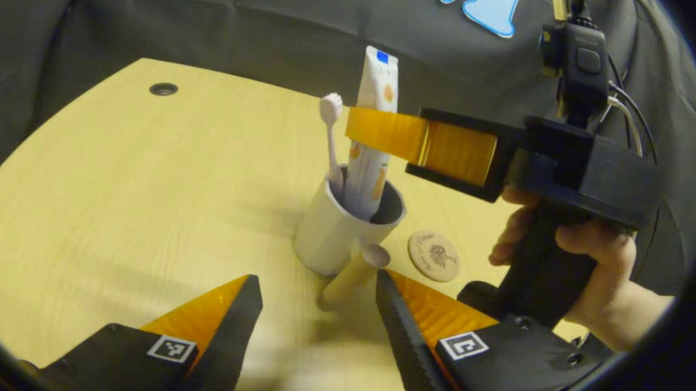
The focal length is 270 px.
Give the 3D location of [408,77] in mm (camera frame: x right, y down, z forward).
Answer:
(161, -326, 592)

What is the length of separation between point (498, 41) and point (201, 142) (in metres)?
0.756

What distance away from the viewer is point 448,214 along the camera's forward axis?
1.549ft

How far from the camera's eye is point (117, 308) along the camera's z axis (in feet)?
0.474

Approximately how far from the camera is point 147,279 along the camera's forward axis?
0.181 metres

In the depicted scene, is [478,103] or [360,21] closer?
[360,21]

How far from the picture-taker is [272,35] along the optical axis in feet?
1.580

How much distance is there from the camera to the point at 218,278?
0.728 ft

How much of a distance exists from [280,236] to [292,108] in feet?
1.133

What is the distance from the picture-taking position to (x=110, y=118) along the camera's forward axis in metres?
0.272

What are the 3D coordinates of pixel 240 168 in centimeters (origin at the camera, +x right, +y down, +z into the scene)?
(-14.4, -3.9, 33.5)

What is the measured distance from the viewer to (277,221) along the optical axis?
0.304 metres

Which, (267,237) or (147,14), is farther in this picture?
(147,14)

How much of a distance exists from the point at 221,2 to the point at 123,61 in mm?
350

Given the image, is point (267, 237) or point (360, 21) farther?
point (360, 21)

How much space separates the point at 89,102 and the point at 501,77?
96.0 centimetres

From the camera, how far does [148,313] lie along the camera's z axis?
161mm
